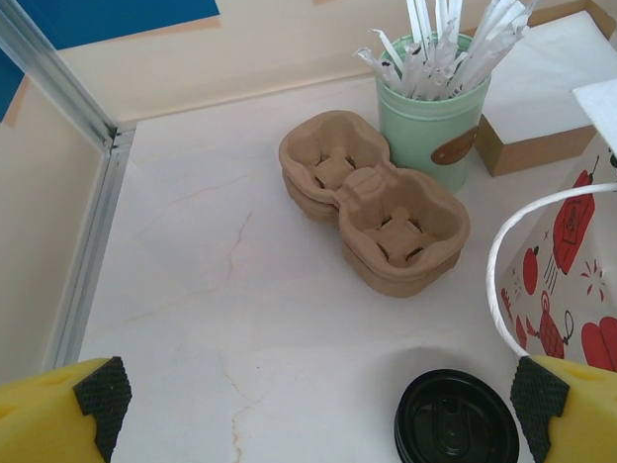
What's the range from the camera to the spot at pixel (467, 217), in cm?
35.3 cm
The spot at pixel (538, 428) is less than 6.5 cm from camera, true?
No
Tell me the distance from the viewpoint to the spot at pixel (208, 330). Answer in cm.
43.7 cm
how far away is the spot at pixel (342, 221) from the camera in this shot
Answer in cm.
36.5 cm
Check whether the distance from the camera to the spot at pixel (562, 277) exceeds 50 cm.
No
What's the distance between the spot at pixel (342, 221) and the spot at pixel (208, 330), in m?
0.202 m
